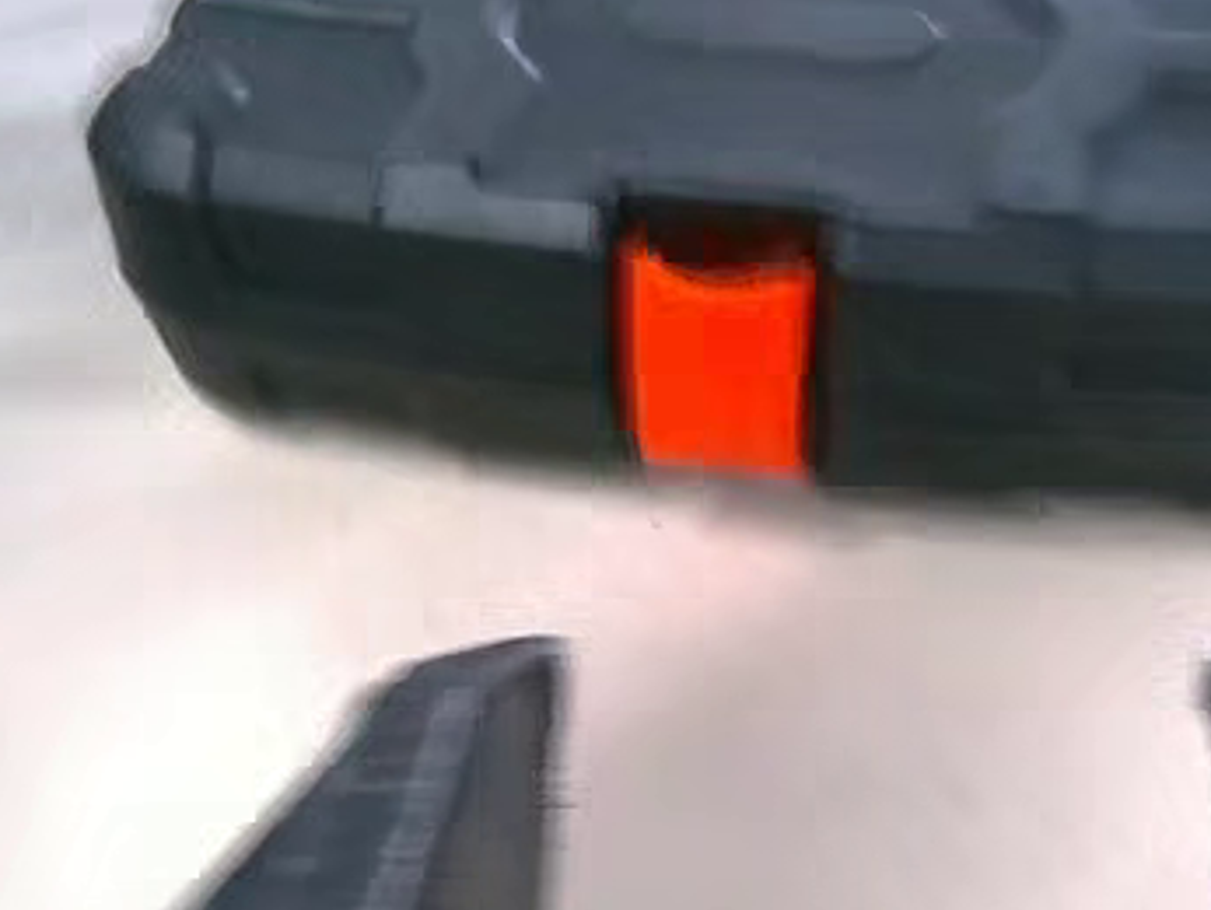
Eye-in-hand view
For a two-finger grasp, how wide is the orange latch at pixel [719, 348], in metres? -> approximately 0.029m
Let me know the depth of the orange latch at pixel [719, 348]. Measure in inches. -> approximately 8.0in
